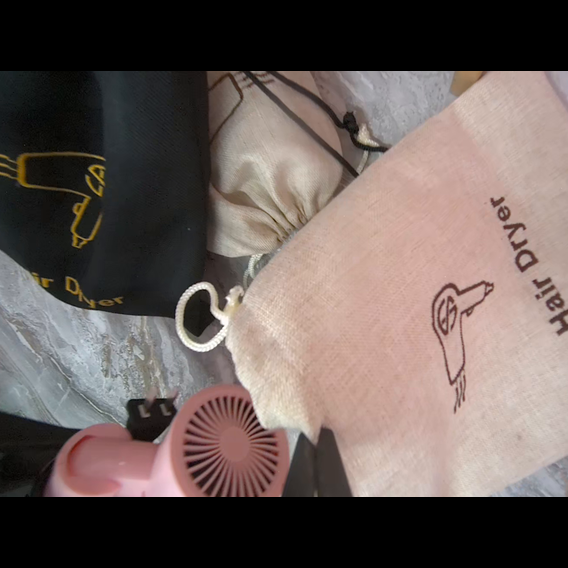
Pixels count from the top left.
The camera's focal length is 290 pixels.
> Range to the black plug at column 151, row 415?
18 cm
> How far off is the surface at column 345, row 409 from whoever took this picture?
11 cm
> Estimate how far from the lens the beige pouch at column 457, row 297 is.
15 cm
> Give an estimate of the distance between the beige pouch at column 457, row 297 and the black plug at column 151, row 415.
19 cm
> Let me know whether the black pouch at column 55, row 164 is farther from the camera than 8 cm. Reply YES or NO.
YES
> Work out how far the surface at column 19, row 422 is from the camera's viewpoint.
16 cm
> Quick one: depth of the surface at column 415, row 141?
17 cm
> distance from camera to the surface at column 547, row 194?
16 cm
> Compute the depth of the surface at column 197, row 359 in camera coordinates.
27 cm
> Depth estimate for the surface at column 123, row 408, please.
30 cm
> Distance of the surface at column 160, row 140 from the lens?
14 cm
